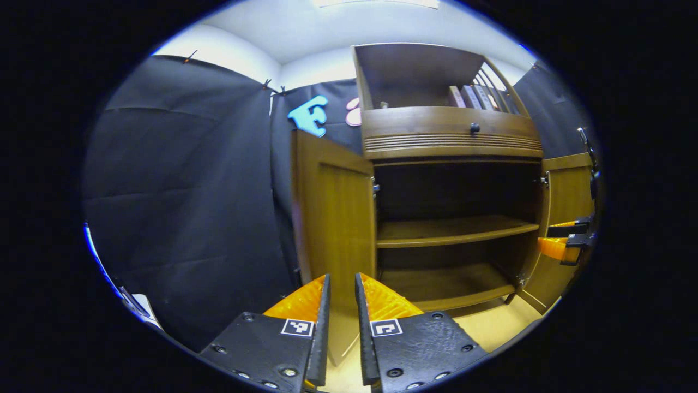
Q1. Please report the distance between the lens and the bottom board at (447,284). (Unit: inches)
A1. approximately 19.4 in

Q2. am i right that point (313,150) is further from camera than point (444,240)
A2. nope

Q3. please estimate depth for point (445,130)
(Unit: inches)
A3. approximately 13.0 in

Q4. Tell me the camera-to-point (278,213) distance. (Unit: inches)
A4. approximately 33.8 in

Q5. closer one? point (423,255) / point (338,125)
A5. point (423,255)

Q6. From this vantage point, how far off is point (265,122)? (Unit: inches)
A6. approximately 30.5 in

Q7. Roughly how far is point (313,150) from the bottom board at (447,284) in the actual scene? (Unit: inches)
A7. approximately 26.1 in

